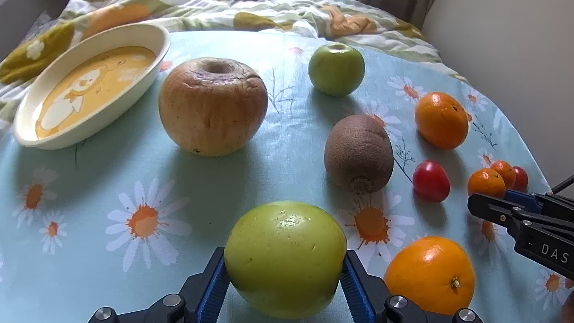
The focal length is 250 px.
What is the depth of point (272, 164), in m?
0.174
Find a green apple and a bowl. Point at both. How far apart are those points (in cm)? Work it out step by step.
Green apple: at (284, 252), depth ≈ 8.9 cm
Bowl: at (94, 81), depth ≈ 19.2 cm
Offset across the image ≈ 26.1 cm
Depth offset = 19.2 - 8.9 = 10.3 cm
Straight-line distance = √(offset across the image² + depth offset²) = √(26.1² + 10.3²) = 28.1 cm
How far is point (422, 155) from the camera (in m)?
0.202
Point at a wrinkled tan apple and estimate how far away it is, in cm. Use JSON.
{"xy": [213, 101], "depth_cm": 12.1}
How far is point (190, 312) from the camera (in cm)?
6.8
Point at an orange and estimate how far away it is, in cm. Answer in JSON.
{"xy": [432, 271], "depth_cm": 10.3}
